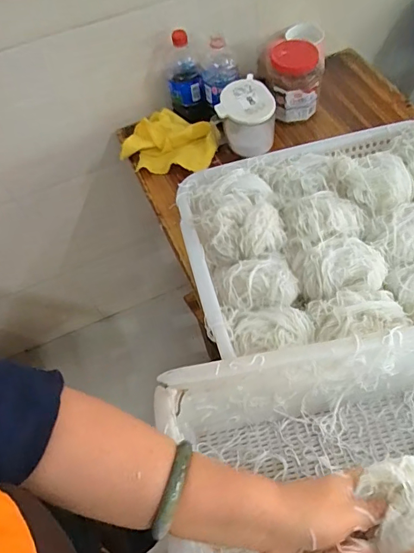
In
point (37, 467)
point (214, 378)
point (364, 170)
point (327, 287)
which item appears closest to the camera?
point (37, 467)

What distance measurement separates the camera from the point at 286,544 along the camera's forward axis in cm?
31.4

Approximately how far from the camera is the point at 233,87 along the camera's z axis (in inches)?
32.38

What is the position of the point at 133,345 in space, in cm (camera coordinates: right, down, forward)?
(-25.0, 23.9, 147.7)

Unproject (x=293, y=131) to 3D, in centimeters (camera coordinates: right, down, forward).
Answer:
(18.1, -29.8, 88.7)

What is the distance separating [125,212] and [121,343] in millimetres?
541

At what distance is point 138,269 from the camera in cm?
134.8

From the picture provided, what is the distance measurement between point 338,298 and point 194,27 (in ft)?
2.054

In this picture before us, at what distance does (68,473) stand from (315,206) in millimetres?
451

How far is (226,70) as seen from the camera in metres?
0.826

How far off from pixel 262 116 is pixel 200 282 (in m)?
0.383

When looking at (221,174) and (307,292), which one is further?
(221,174)

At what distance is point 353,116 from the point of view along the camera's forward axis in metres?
0.899

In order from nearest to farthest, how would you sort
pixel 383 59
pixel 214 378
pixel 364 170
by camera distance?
1. pixel 214 378
2. pixel 364 170
3. pixel 383 59

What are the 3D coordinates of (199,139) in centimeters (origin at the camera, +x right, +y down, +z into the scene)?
(-1.2, -26.1, 83.1)

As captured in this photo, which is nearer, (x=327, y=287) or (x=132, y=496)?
(x=132, y=496)

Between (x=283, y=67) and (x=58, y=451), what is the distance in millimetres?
725

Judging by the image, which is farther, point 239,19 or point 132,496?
point 239,19

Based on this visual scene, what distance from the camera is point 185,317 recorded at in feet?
4.855

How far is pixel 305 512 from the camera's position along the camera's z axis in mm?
312

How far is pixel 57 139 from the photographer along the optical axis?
911 mm

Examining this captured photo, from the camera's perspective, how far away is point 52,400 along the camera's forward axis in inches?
12.53

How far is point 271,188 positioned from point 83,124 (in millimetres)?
464
